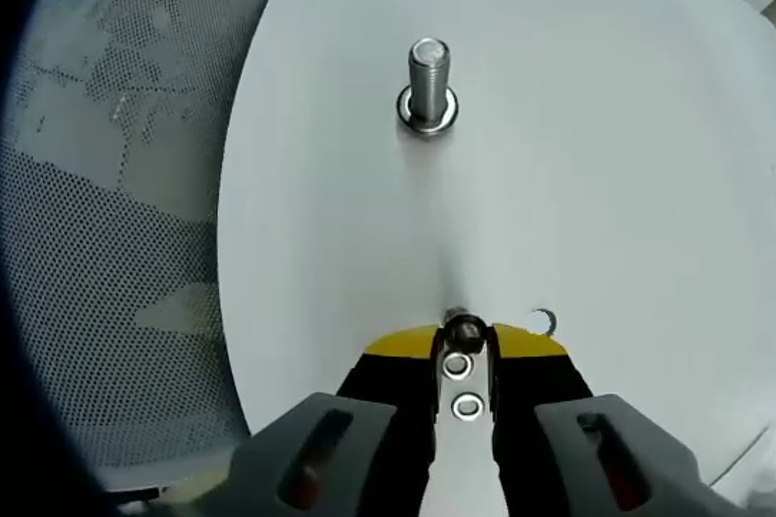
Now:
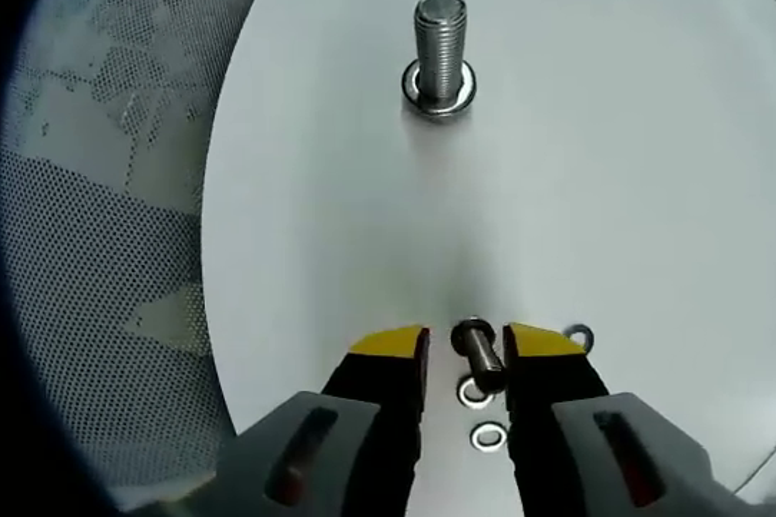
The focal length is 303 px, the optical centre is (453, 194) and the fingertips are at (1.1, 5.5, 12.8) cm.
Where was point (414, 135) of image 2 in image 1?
[406, 150]
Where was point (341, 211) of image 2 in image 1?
[343, 217]
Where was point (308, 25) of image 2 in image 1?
[312, 46]
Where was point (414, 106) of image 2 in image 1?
[406, 126]
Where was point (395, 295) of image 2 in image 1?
[392, 294]
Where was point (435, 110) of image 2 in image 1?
[425, 130]
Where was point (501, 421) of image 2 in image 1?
[480, 394]
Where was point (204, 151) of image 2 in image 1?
[214, 160]
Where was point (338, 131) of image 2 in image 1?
[340, 146]
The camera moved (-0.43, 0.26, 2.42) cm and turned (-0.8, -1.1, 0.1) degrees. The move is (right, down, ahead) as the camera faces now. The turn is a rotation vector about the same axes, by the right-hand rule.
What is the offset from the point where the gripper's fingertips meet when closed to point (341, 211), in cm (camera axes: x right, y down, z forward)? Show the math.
In image 1: (343, 217)
Lens distortion: small
Corrected for the turn = (343, 217) rotated by (0.8, 1.1, -0.1) degrees = (350, 213)
Disparity in x = 350 - 341 = 9 px, too small to triangulate
Depth ≈ 14.3 cm
Right of the camera ≈ -5.6 cm
Down from the camera ≈ 0.8 cm
Offset = (right, down, depth) - fingertips = (-5.6, 0.8, 14.3) - (1.1, 5.5, 12.8) = (-6.7, -4.7, 1.5) cm
Would the fingertips close on that exact spot? no
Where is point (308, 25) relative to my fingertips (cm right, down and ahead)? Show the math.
In image 1: (312, 46)
Lens distortion: too large to triangulate
Depth ≈ 17.2 cm
Right of the camera ≈ -10.3 cm
Down from the camera ≈ -12.0 cm
Offset = (right, down, depth) - fingertips = (-10.3, -12.0, 17.2) - (1.1, 5.5, 12.8) = (-11.4, -17.5, 4.4) cm
Would the fingertips close on that exact spot? no
